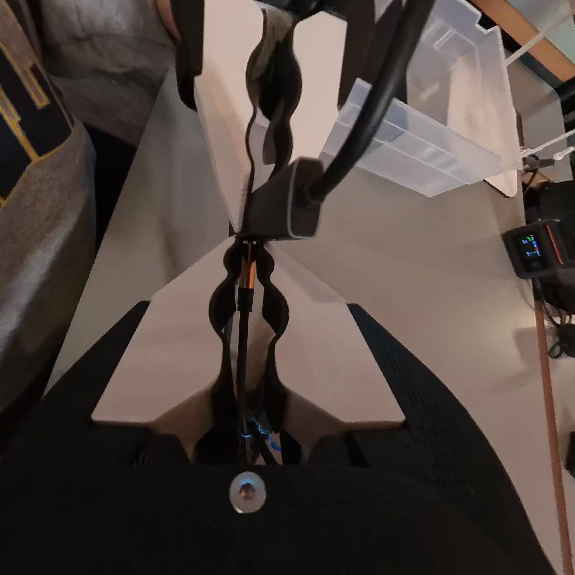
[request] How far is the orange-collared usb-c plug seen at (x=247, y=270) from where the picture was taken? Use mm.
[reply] The depth is 137 millimetres.
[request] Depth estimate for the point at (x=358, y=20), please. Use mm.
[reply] About 144 millimetres.
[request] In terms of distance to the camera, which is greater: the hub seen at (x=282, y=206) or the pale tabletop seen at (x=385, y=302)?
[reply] It would be the pale tabletop.
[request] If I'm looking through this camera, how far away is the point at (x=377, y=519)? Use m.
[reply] 0.051 metres from the camera.
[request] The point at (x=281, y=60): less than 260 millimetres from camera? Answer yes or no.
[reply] Yes
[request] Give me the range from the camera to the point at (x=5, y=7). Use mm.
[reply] I'd estimate 145 millimetres.
